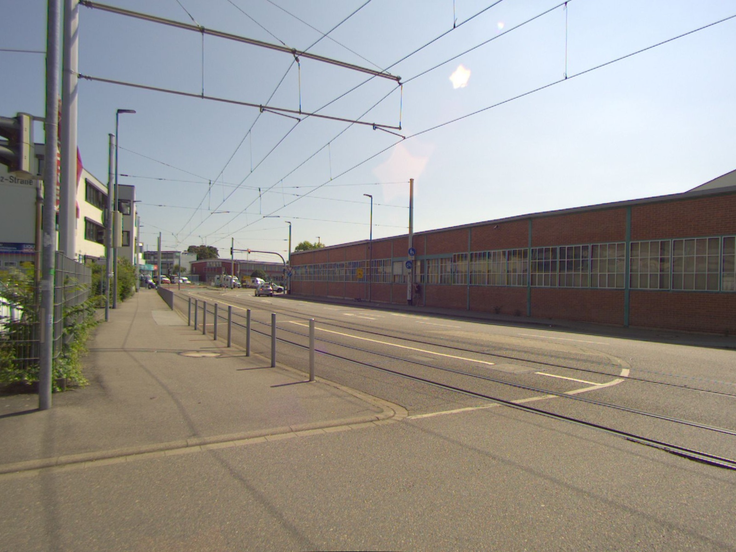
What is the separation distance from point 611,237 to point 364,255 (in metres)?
24.4

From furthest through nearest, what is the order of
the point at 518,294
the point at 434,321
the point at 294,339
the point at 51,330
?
the point at 518,294 → the point at 434,321 → the point at 294,339 → the point at 51,330

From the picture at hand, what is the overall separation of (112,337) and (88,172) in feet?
136

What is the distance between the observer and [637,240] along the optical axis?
19.8 meters

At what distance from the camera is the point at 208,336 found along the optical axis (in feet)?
37.4

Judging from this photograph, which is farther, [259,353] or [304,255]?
[304,255]

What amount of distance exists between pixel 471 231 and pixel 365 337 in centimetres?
1829

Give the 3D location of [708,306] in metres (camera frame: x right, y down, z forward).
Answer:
(12.80, 1.12, 17.38)

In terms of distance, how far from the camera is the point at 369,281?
41.0 m

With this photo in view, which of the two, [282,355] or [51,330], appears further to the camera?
[282,355]

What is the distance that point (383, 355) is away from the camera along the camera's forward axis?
927cm

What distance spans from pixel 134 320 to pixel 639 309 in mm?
19659

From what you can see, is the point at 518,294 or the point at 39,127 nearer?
the point at 39,127

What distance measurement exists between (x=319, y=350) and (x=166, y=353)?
3.03 metres

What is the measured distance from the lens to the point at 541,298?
23.5 m

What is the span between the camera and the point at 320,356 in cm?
896

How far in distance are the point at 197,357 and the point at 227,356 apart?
2.01ft

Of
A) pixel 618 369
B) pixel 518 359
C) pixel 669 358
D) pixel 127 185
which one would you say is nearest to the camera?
pixel 618 369

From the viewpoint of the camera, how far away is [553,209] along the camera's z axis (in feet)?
74.6

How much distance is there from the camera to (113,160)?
2155 cm

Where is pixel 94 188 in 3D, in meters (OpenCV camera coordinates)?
(-28.46, -8.77, 46.49)

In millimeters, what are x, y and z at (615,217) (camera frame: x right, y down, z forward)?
(10954, -2474, 20367)

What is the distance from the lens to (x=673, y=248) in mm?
18670
